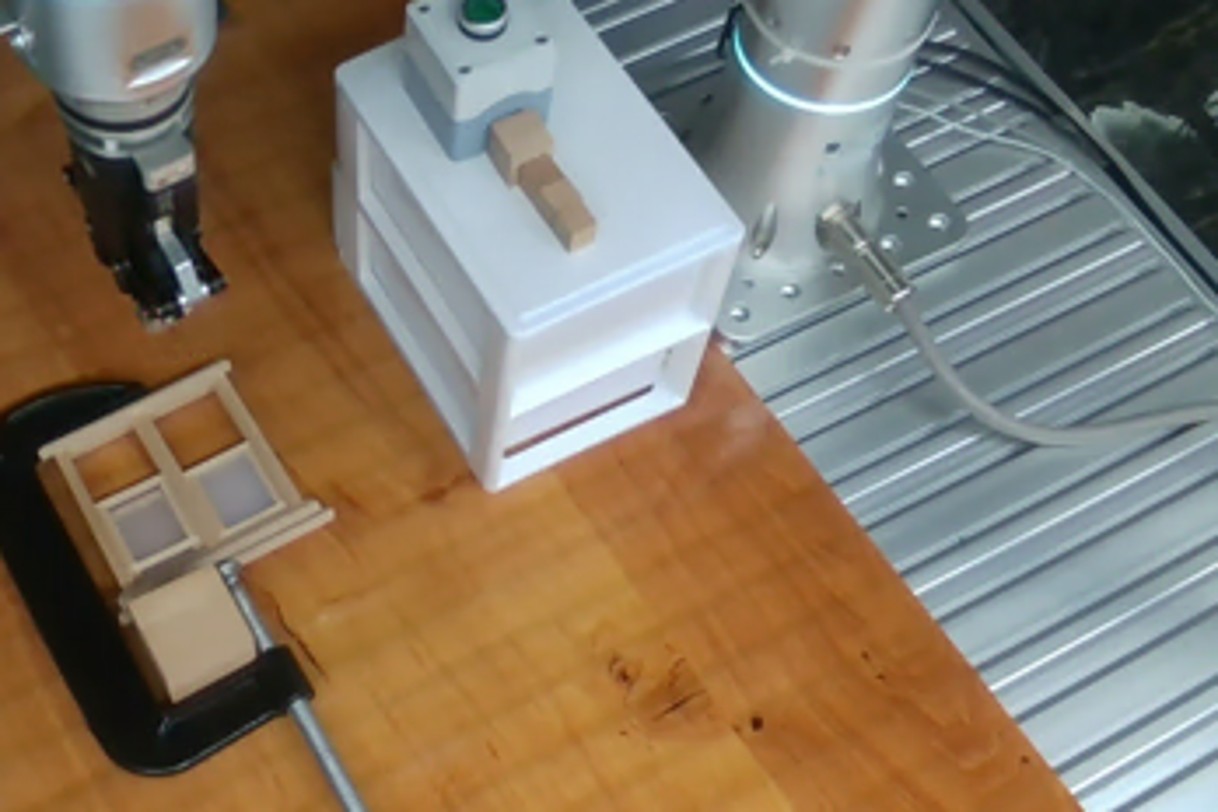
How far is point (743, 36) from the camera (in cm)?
109.2
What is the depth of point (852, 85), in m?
1.063
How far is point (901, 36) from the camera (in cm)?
103.3
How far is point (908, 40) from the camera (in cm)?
104.2
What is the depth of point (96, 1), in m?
0.692
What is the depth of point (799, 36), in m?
1.040
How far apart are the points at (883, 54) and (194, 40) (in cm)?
51.0
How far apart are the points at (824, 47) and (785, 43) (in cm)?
2.7
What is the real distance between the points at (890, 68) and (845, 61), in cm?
3.8
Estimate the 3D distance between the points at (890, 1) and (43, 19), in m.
0.551
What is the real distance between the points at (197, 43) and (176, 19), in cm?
2.8
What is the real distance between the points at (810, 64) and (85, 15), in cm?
53.8
